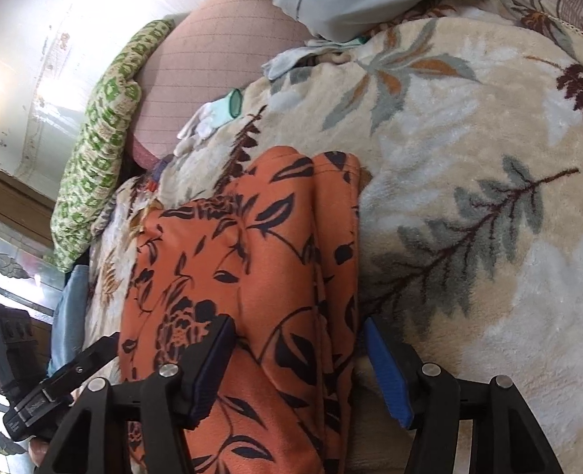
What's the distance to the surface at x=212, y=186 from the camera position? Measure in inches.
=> ~12.8 in
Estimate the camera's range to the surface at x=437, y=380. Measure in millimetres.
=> ~65 mm
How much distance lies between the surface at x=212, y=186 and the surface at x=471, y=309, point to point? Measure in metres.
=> ~0.308 m
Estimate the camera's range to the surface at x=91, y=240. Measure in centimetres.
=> ~63.0 cm
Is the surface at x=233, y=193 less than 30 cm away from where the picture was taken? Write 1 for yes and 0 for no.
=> 1
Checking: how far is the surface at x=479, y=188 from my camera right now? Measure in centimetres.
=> ~12.9 cm
